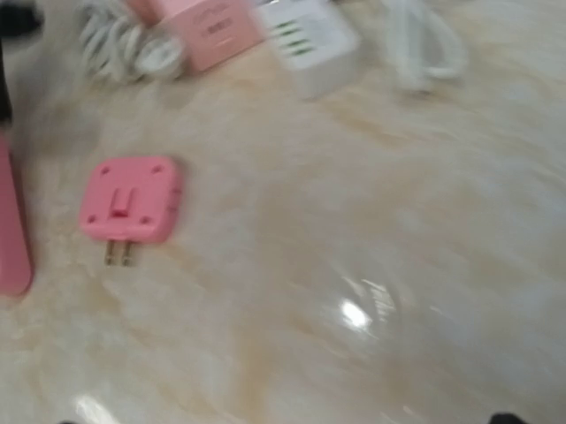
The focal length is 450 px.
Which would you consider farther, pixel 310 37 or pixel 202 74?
pixel 202 74

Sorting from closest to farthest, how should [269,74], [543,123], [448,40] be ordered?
[543,123] < [448,40] < [269,74]

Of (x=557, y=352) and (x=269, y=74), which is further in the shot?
(x=269, y=74)

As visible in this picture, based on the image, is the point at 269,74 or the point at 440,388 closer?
the point at 440,388

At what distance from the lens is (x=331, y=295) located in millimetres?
244

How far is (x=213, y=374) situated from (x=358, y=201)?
129mm

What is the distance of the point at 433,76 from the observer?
282 millimetres

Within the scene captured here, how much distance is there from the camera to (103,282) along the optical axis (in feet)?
0.904

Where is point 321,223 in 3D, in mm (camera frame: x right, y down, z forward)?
(25, 6, 264)

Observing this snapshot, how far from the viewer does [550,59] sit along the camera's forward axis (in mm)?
282

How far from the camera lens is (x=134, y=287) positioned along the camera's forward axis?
0.269m

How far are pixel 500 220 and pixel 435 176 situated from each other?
0.153 ft

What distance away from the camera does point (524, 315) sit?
21.7cm

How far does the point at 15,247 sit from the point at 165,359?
136 mm

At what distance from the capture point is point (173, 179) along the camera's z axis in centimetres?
28.5

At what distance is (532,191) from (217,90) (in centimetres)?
22.5

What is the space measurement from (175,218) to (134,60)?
134mm

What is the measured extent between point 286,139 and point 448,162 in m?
0.104

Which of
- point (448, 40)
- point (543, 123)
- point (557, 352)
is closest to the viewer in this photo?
point (557, 352)

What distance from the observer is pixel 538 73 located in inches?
10.97

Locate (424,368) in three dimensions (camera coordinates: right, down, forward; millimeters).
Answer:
(74, 80, 217)

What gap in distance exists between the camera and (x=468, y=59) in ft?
0.967

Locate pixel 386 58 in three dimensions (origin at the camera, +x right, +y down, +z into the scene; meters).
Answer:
(0.076, -0.108, 0.303)
